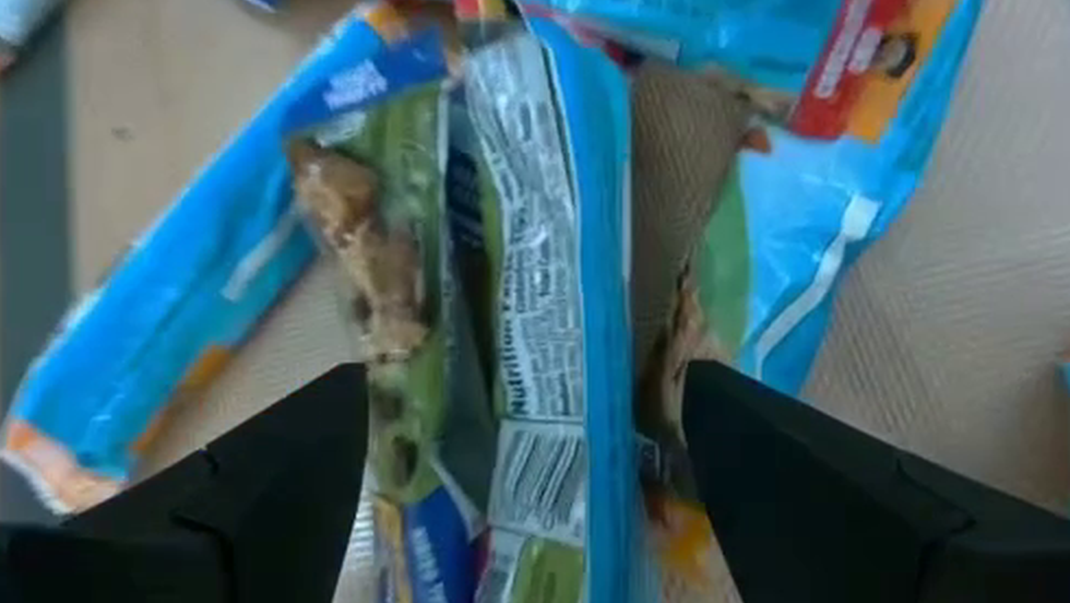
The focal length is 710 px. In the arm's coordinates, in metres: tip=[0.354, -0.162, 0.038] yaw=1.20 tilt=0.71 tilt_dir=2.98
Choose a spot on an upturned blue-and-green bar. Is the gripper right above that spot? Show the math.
Upturned blue-and-green bar: pixel (516, 311)
Where the gripper would land: (539, 410)
Gap right in the picture ≈ -0.003 m
Gap up in the picture ≈ 0.017 m
Picture right, in the arm's axes = (cos(yaw), sin(yaw)) = (cos(1.20), sin(1.20)) = (0.362, 0.932)
Picture up, in the arm's axes = (-sin(yaw), cos(yaw)) = (-0.932, 0.362)
Move = gap right × picture right + gap up × picture up = -0.003 × (0.362, 0.932) + 0.017 × (-0.932, 0.362) = (-0.017, 0.003) m
Goal = tip + move = (0.354, -0.162) + (-0.017, 0.003) = (0.337, -0.159) m
Length of the move = √((-0.017)² + 0.003²) = 0.017 m
Lined up (within 0.02 m)? 0.017 < 0.02, so yes
